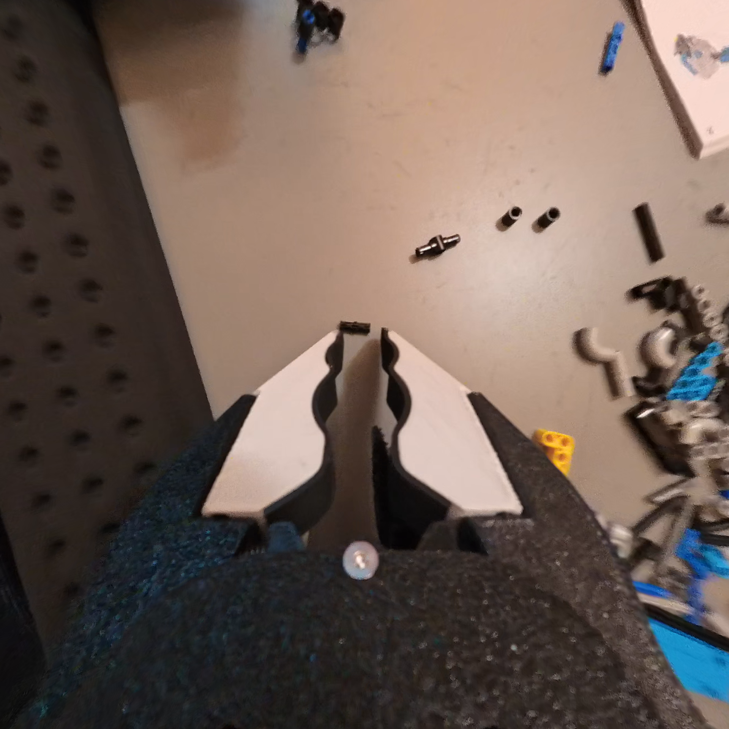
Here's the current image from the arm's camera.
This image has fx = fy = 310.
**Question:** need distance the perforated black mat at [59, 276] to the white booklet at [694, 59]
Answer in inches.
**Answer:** My estimate is 13.5 in.

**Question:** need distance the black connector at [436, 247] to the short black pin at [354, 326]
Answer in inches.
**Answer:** My estimate is 2.3 in.

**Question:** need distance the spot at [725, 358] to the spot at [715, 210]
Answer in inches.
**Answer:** My estimate is 3.1 in.

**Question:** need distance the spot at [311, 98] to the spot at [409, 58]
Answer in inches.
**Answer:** My estimate is 2.3 in.

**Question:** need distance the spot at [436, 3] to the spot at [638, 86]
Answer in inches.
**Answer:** My estimate is 4.7 in.

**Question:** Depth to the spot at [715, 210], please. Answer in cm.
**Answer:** The spot at [715, 210] sits about 16.4 cm away.

